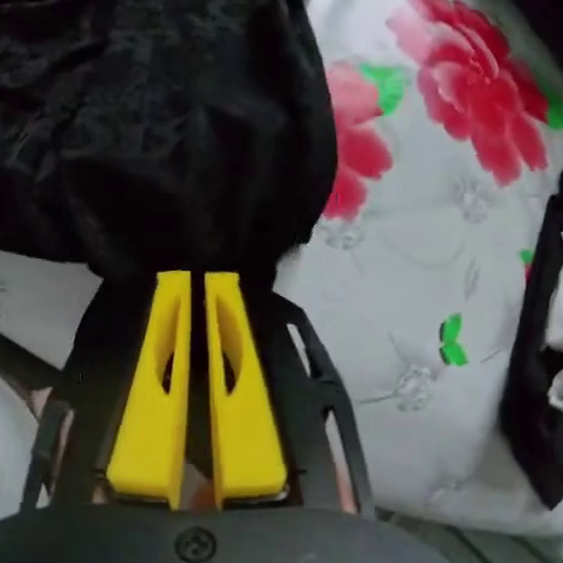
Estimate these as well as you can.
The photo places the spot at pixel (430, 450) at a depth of twenty-seven centimetres.
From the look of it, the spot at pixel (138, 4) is twenty centimetres from the camera.
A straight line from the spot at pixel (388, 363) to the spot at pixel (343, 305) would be six centimetres long.
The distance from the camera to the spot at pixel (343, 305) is twenty-four centimetres.
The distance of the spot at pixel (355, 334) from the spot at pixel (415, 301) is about six centimetres.
